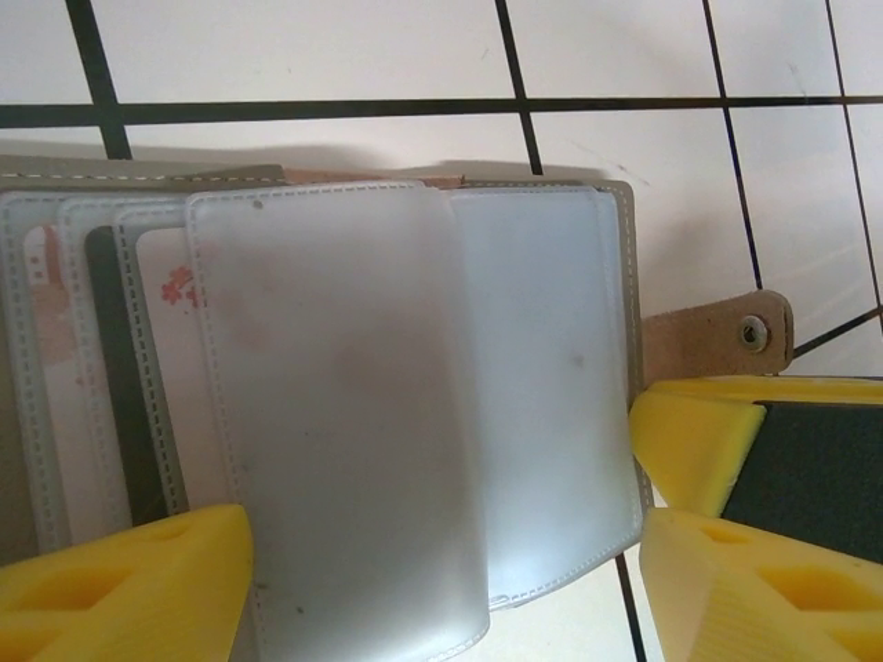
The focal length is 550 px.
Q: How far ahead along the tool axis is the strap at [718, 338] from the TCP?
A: Looks like 91 mm.
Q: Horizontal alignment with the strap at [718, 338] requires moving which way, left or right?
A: From what I can see, right.
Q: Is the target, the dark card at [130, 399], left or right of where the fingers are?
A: I'm going with left.
